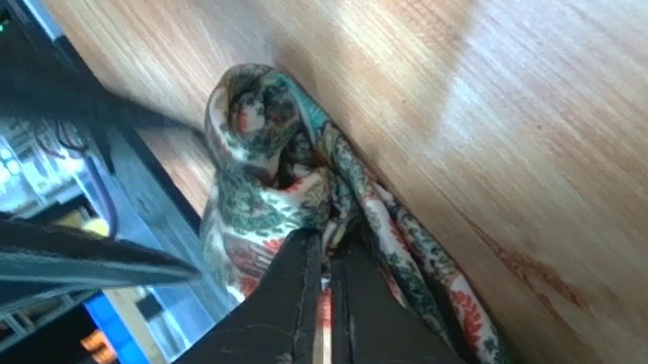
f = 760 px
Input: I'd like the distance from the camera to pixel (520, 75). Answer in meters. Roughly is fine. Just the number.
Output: 0.09
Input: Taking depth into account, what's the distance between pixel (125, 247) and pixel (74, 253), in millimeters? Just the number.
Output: 11
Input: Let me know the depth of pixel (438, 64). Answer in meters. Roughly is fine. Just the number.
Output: 0.10
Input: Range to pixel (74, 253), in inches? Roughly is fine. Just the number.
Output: 5
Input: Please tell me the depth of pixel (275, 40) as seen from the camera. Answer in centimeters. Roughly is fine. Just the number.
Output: 14
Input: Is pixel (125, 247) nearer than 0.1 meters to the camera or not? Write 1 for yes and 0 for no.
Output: 0
